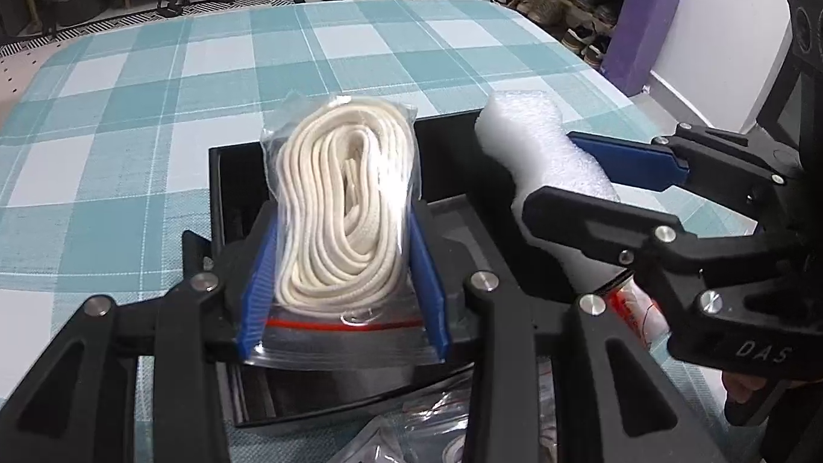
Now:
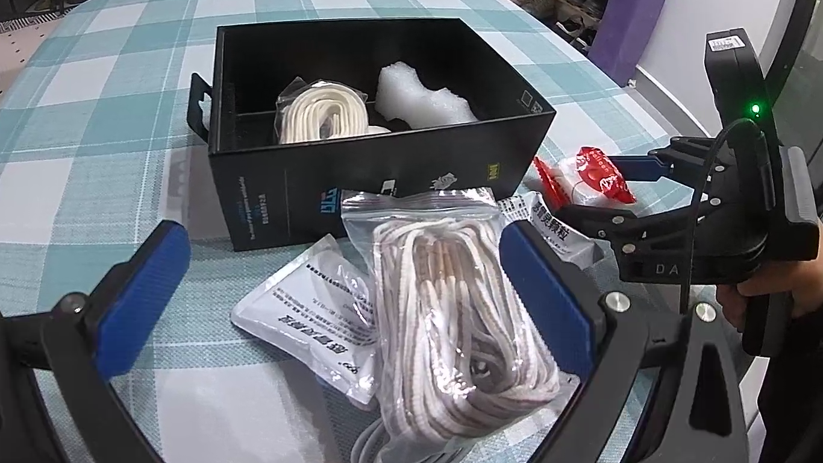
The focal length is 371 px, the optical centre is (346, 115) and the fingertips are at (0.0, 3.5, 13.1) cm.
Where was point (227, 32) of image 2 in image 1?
[222, 154]
